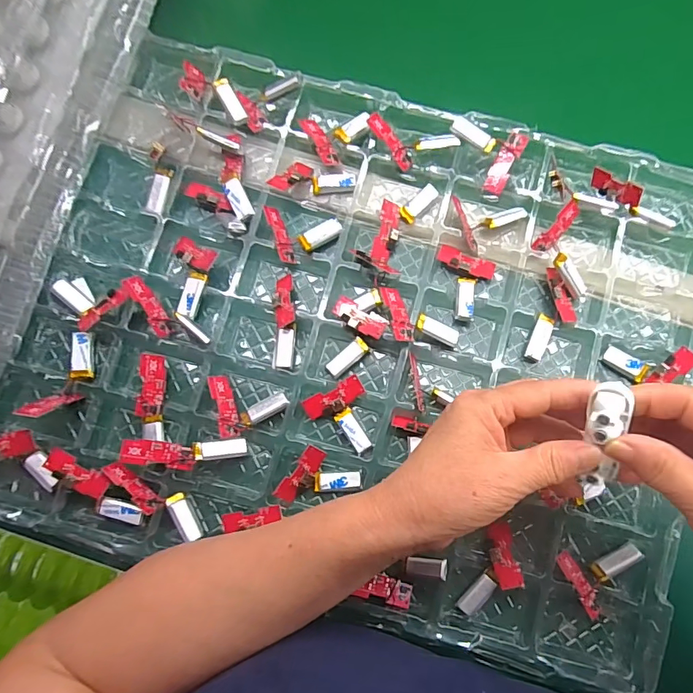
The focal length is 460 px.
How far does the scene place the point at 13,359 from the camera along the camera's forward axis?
355mm

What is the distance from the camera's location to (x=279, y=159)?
380mm

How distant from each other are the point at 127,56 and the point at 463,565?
0.46 metres

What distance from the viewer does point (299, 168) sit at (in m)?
0.38

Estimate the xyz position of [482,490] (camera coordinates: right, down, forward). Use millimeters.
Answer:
(67, 71, 210)

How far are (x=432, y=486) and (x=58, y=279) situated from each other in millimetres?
312

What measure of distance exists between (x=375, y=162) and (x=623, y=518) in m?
0.32

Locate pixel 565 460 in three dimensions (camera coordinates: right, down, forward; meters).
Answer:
(0.112, 0.058, 0.214)

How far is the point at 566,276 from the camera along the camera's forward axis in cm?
32.3

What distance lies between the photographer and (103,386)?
341mm

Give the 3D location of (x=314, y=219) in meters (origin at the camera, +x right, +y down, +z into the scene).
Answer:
(-0.021, -0.095, 0.379)

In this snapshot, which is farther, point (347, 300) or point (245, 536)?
point (347, 300)

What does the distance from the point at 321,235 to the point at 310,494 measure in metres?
0.19

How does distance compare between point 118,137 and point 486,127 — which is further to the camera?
point 118,137

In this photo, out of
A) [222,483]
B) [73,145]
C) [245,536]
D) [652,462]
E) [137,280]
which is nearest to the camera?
[652,462]

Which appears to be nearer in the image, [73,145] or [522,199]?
[522,199]

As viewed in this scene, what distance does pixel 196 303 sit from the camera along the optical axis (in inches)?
14.17

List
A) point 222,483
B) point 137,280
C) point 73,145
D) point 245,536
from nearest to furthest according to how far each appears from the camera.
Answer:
point 245,536, point 222,483, point 137,280, point 73,145

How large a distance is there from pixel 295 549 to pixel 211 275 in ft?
0.71

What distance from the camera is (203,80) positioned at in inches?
15.77

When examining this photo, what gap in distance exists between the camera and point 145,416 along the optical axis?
13.35 inches

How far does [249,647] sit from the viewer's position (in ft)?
0.78
